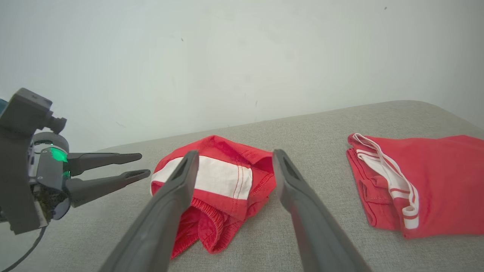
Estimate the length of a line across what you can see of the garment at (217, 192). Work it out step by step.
Actual span ≈ 12.4 cm
Opposite edges: (200, 139), (232, 239)
Apparent span = √((232 − 200)² + (239 − 139)²) = 105 px
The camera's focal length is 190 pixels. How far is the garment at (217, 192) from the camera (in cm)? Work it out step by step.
Depth = focal length × actual span / apparent span = 190 × 12.4 / 105 = 22.4 cm
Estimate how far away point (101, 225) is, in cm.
28.9
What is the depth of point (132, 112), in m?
0.694
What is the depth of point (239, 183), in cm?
20.8
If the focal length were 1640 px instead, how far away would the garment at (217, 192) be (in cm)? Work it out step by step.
Depth = focal length × actual span / apparent span = 1640 × 12.4 / 105 = 193.7 cm
